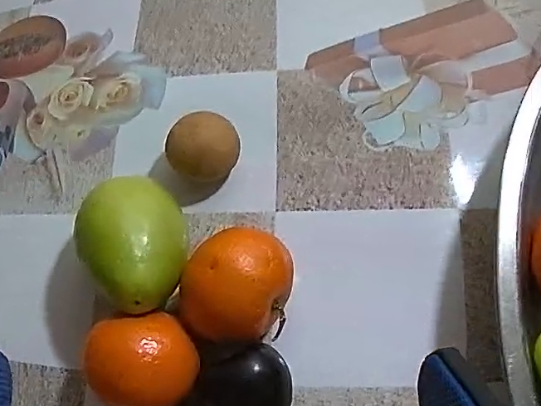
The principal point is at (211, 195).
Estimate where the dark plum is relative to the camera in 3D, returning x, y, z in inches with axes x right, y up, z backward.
0.4, -2.0, -5.7

